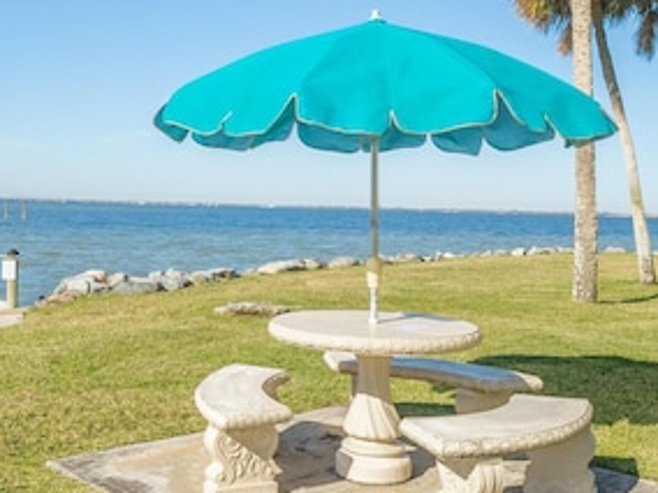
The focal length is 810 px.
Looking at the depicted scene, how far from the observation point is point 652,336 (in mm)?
10229

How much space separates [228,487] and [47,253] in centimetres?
3890

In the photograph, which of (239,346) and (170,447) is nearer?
(170,447)

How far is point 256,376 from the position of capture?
4.87 metres

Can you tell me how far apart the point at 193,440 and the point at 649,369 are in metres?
4.82

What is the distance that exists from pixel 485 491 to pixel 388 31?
2250 mm

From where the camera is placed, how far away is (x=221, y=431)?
4.04 meters

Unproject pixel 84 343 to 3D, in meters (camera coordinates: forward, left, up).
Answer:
(8.53, 2.68, -1.06)

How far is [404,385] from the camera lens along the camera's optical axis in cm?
743

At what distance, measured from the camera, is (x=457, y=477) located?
396cm

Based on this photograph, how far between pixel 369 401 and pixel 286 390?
7.82ft

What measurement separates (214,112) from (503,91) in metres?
1.30

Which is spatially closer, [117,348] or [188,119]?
[188,119]

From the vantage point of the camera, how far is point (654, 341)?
32.4ft

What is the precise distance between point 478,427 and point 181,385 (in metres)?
3.59

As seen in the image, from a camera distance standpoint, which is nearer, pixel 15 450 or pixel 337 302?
pixel 15 450

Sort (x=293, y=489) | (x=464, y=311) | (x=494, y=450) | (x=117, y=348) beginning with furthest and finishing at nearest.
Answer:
(x=464, y=311)
(x=117, y=348)
(x=293, y=489)
(x=494, y=450)

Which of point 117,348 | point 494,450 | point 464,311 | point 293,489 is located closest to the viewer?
point 494,450

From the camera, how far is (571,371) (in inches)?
312

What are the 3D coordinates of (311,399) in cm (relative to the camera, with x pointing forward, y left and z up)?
(671, 17, -124)

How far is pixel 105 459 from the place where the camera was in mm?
4787

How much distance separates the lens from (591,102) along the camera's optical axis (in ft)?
14.2

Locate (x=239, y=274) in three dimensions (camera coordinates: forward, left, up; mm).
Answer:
(20070, 2293, -688)
